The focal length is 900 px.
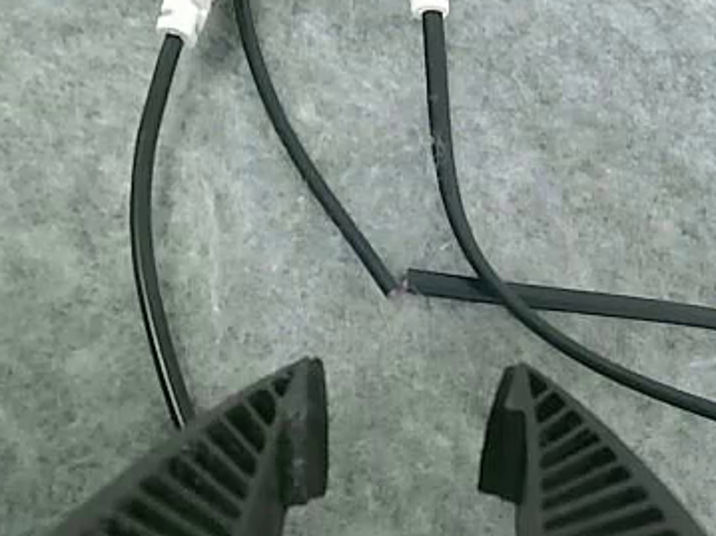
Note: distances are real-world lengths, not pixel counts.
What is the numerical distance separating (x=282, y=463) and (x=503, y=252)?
0.301 ft

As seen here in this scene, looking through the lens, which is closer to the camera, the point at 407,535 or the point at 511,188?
the point at 407,535

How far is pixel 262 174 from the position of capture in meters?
0.183

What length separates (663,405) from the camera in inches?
7.58

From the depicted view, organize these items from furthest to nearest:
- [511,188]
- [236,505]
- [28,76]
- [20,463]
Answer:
[511,188] → [28,76] → [20,463] → [236,505]

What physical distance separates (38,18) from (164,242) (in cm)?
5.3

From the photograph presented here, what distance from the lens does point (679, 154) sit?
220 millimetres

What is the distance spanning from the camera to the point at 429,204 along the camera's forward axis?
0.193 metres

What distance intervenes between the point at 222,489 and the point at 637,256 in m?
0.131

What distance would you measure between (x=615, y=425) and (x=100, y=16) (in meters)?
0.136

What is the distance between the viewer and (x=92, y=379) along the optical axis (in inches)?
6.30

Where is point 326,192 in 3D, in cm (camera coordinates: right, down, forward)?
(-0.6, -1.5, 18.3)

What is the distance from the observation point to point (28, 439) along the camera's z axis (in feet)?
0.505

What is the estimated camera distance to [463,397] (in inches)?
7.06

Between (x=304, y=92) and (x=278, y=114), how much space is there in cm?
1.1

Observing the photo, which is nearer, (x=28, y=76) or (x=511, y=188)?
(x=28, y=76)

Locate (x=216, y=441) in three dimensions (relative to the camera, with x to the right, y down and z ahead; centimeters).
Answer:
(-1.8, 2.2, 11.5)

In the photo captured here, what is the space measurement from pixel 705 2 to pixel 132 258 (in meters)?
0.172

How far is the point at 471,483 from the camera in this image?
0.569 ft

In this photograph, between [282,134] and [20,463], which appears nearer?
[20,463]

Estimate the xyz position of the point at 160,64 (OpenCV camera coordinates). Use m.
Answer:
(-0.037, -0.038, 0.169)

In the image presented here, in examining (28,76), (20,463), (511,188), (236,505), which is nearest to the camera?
(236,505)

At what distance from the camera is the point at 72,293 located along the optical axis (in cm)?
16.4
